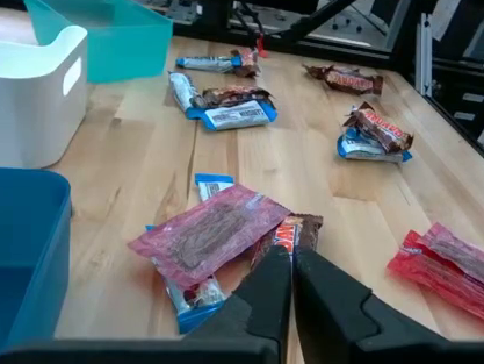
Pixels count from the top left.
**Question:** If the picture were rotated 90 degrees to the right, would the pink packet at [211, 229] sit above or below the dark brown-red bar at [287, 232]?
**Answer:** above

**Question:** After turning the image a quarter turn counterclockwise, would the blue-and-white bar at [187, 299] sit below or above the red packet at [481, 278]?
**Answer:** below

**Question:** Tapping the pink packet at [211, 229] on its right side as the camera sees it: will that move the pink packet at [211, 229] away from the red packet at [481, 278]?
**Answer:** yes

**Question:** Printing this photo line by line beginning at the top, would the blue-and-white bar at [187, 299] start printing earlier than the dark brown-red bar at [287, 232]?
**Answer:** no

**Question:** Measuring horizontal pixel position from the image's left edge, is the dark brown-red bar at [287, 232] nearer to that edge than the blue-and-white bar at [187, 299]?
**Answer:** no

